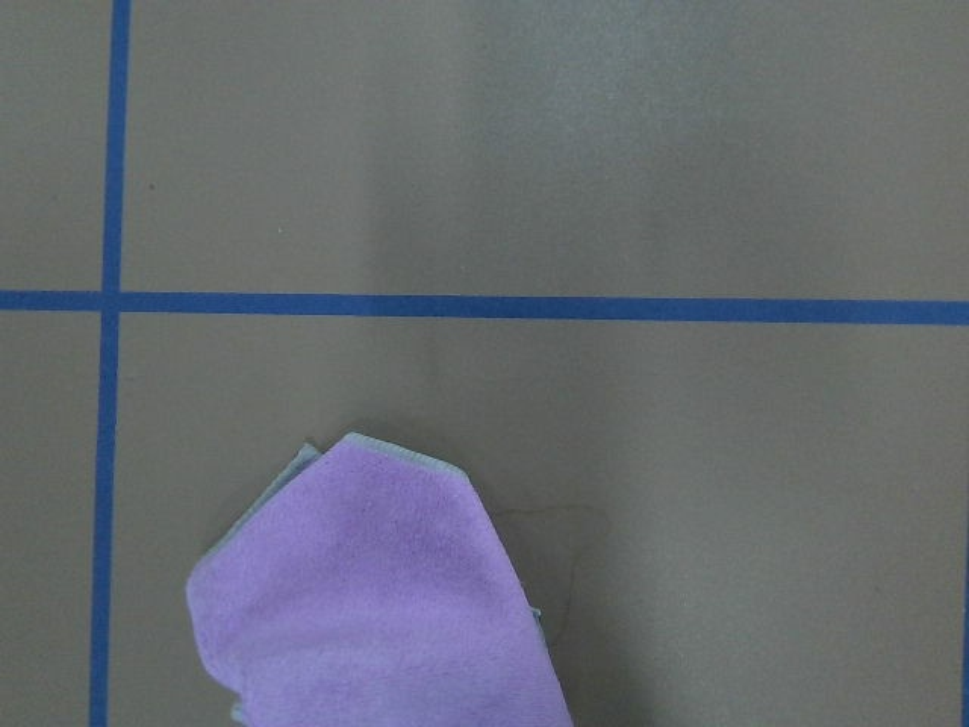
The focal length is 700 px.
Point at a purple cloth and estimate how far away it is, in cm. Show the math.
Pixel: (365, 605)
Edges: (190, 580), (517, 580)
Span in the image = 517 - 190 = 327 px
Physical span ~ 14.7 cm
Depth = focal length * physical span / span in the image = 700 * 14.7 / 327 = 31.5 cm
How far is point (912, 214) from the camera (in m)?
0.297
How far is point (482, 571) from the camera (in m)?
0.301
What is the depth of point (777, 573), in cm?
30.4
